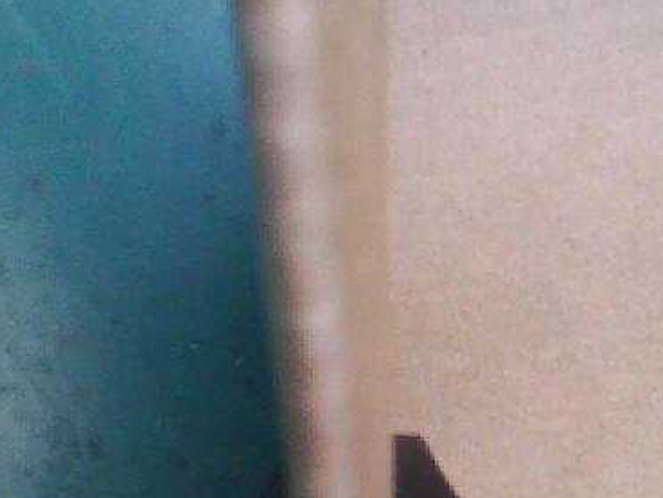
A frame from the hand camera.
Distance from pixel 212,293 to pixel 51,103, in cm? 5
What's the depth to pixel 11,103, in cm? 18
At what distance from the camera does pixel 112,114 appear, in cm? 18
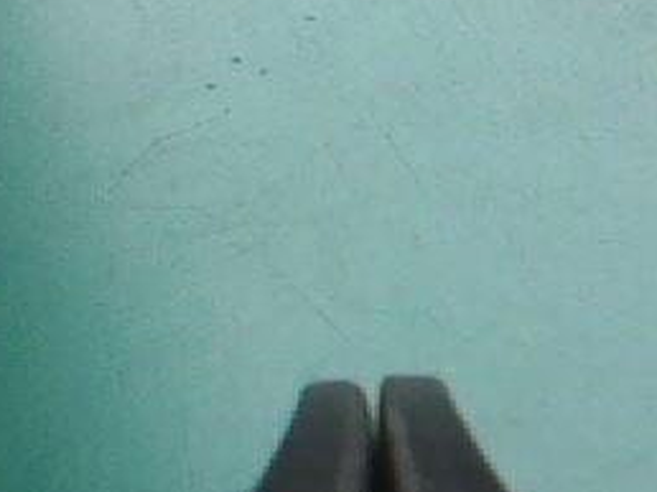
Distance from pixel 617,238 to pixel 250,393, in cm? 11
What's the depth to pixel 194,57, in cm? 39
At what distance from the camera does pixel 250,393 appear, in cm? 31
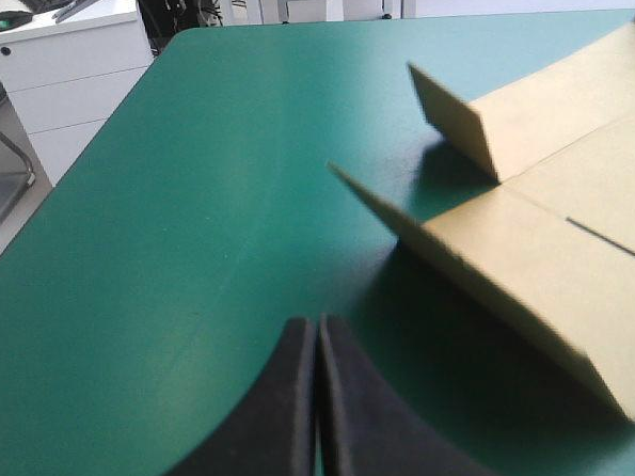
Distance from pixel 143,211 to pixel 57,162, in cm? 126
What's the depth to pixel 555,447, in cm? 27
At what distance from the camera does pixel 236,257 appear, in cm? 38
